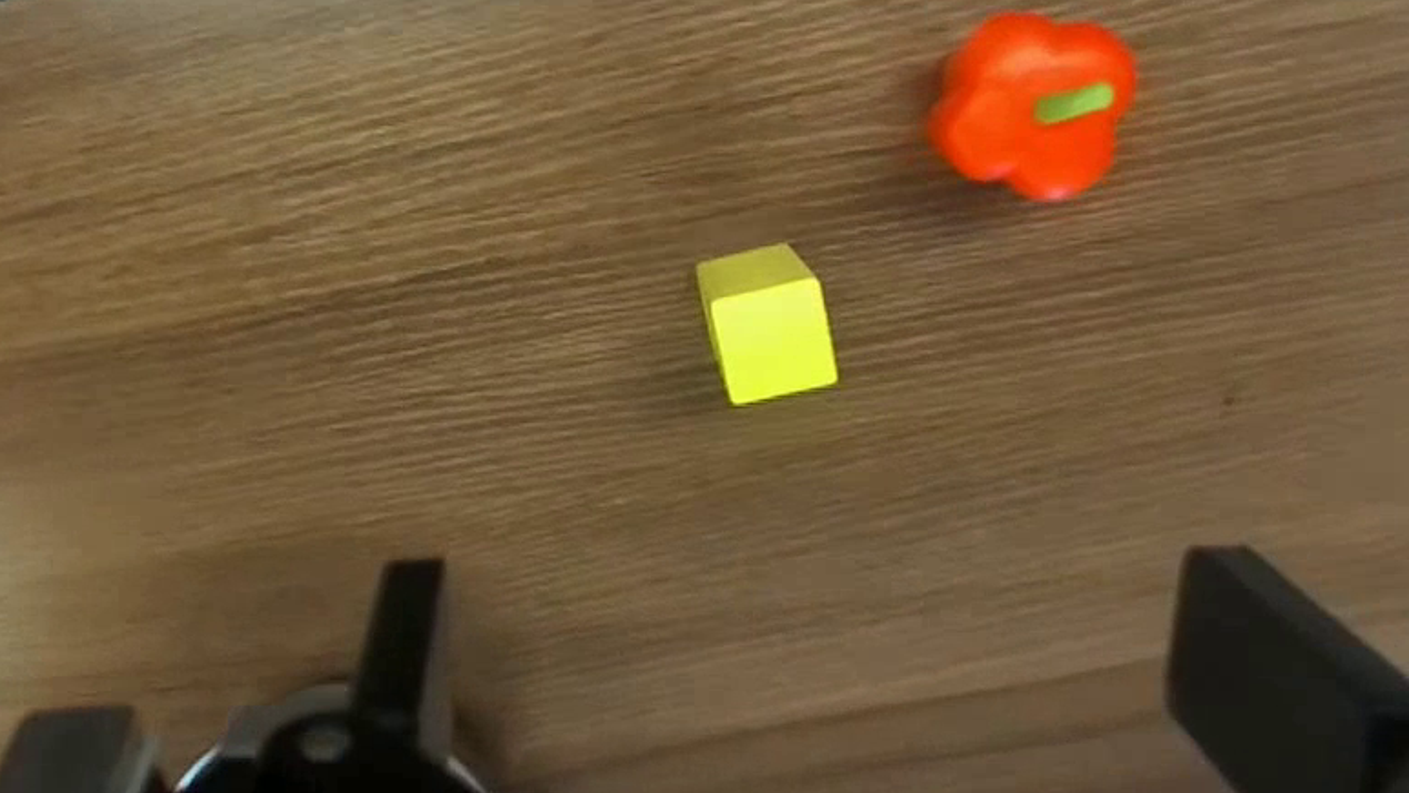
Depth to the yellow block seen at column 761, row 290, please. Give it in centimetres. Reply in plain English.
From the lens, the yellow block seen at column 761, row 290 is about 38.6 cm away.
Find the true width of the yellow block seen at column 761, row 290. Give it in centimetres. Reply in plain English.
The width of the yellow block seen at column 761, row 290 is 3.5 cm.
